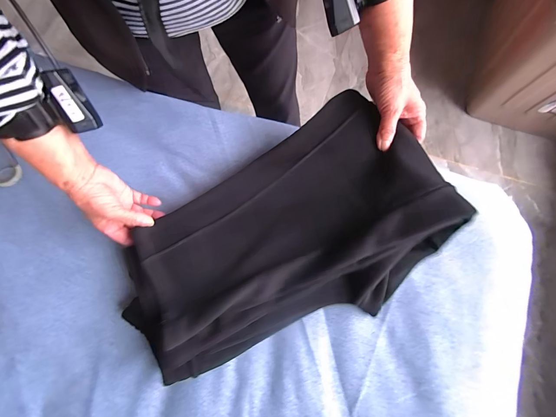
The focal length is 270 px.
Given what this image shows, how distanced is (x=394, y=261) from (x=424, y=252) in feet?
0.188

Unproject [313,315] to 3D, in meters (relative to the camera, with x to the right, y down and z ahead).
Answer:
(0.055, 0.166, 0.413)

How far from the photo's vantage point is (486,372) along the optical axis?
36.8 cm

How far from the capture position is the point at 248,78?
2.008ft

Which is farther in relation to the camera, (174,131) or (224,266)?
(174,131)

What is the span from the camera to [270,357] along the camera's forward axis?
399 millimetres

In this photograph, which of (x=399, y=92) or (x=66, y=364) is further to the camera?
(x=66, y=364)

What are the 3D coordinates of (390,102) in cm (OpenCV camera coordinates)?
(15.1, -14.2, 35.7)

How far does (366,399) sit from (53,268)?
534 mm

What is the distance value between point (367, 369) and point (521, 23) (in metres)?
1.138

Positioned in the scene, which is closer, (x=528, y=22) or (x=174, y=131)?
(x=174, y=131)

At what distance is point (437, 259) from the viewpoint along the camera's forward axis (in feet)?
1.379

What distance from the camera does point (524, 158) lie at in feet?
3.438

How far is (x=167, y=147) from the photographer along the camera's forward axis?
1.629ft

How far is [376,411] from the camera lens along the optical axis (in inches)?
14.44

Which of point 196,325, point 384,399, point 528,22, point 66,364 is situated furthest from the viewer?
point 528,22

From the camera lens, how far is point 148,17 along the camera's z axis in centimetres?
29.3

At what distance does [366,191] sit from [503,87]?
974mm

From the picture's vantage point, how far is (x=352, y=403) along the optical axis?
14.72 inches

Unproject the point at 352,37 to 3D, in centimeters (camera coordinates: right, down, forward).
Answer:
(34.1, -78.7, 122.2)

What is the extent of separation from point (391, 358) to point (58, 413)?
0.493 meters

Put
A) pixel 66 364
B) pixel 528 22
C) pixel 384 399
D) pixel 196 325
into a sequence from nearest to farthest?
pixel 196 325, pixel 384 399, pixel 66 364, pixel 528 22

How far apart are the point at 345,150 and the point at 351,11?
17.2 centimetres
